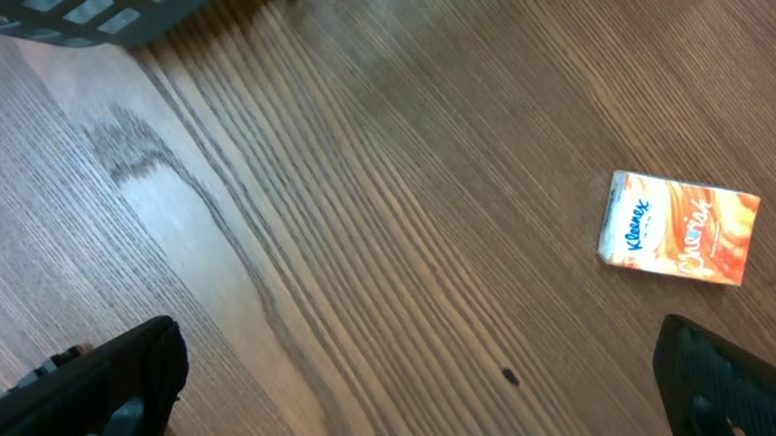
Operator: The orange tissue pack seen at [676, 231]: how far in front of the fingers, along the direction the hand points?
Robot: 143 millimetres.
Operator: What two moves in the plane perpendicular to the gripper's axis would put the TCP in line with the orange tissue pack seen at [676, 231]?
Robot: Right by 138 millimetres and down by 66 millimetres.
